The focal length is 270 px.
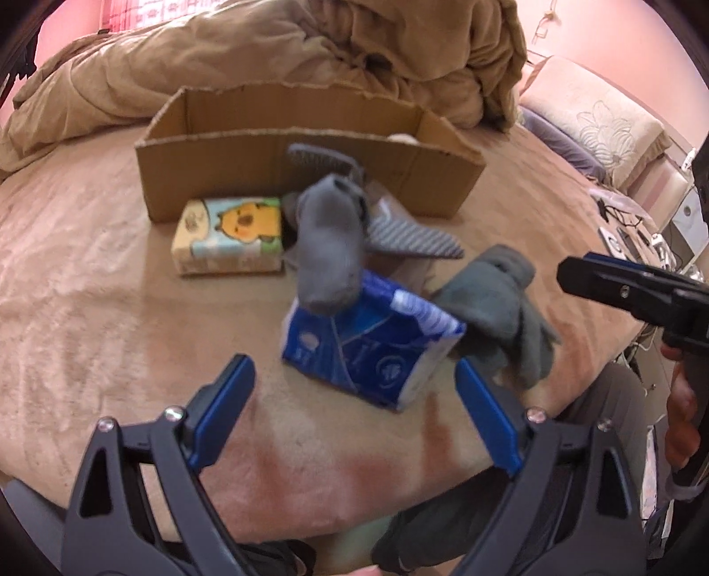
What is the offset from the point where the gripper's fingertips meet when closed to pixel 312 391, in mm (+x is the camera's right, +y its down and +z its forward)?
(-20, 18, -2)

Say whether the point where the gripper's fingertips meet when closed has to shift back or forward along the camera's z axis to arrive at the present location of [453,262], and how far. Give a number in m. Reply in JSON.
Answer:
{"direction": "forward", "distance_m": 0.068}

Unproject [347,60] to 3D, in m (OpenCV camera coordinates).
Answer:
(-0.009, -0.371, 0.332)

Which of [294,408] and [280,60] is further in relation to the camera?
[280,60]

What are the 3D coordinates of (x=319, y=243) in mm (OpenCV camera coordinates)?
(-11, -14, 89)

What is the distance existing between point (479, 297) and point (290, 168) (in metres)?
0.133

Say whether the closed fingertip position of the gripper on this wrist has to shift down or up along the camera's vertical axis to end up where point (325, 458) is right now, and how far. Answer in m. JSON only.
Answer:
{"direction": "down", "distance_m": 0.049}

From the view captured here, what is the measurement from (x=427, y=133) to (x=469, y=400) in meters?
0.262

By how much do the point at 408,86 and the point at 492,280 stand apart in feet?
1.364

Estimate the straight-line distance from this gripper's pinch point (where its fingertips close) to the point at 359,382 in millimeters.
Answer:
13

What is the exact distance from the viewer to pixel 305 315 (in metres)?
0.115

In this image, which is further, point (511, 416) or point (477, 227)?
point (477, 227)

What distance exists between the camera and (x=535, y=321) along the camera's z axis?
15.5cm

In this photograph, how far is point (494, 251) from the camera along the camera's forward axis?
0.584 feet

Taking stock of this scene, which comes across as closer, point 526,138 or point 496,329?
point 496,329

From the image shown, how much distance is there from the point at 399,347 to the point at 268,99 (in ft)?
0.792

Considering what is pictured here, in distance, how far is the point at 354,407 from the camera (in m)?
0.129

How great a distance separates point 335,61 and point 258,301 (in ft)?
1.316

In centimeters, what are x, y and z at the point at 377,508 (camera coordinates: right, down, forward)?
(1.3, 11.8, 10.8)

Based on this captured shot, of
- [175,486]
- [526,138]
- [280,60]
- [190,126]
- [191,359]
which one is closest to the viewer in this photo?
[175,486]

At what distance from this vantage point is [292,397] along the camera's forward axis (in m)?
0.124

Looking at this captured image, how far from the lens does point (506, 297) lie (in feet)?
0.449

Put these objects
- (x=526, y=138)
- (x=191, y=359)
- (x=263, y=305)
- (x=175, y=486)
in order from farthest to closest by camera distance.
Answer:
(x=526, y=138) > (x=263, y=305) > (x=191, y=359) > (x=175, y=486)

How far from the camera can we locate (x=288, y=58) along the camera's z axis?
270 mm

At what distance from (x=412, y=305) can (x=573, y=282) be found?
0.275ft

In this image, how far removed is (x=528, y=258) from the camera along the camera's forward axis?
228 millimetres

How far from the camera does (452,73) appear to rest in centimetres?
37.2
